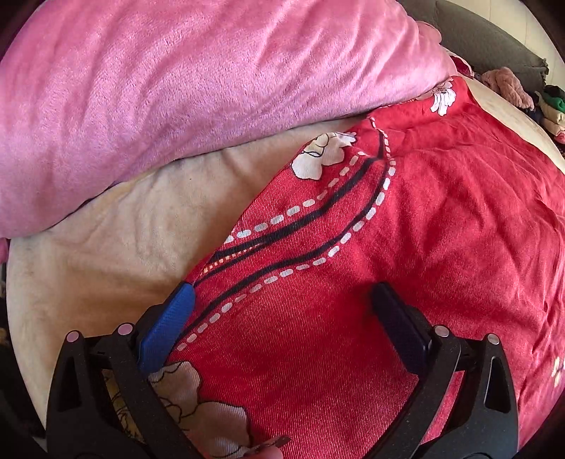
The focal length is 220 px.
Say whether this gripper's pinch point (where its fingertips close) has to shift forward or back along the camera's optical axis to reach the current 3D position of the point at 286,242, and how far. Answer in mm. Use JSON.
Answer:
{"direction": "back", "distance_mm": 27}

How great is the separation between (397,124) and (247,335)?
0.704ft

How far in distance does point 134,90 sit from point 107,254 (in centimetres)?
10.7

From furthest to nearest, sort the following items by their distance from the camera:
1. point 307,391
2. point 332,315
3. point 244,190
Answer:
point 244,190 → point 332,315 → point 307,391

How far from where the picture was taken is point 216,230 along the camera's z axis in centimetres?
12.6

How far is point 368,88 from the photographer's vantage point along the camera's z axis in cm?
15.8

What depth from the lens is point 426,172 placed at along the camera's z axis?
4.20 inches

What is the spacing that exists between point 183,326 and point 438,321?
0.125 m

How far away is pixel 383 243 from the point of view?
100 mm

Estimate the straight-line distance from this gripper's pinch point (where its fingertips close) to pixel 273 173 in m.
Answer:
0.077

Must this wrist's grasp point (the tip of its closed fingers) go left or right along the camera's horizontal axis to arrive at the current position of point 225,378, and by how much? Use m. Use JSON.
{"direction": "left", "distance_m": 0.024}

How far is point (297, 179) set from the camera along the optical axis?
0.373ft

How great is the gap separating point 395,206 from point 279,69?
0.109m

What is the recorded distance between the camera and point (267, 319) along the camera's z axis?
0.303 feet

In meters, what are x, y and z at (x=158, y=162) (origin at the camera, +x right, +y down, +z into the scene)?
(-0.094, -0.047, 0.142)

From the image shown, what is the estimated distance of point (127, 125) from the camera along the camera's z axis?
91 millimetres

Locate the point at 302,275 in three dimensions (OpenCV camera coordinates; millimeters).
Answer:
(10, 24, 104)

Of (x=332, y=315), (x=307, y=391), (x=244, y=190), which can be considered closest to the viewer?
(x=307, y=391)

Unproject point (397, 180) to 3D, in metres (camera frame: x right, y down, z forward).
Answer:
(0.061, -0.023, 0.101)

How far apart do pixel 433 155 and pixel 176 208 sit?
0.182 meters

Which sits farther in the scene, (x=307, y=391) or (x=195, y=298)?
(x=195, y=298)

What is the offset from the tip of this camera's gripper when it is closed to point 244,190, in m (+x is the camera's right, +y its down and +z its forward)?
(-0.025, -0.059, 0.016)

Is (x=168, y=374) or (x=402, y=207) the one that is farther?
(x=402, y=207)

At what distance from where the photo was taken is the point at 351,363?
76mm

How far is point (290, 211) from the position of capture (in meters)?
0.105

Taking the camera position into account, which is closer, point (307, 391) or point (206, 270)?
point (307, 391)

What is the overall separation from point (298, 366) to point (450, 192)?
0.126 m
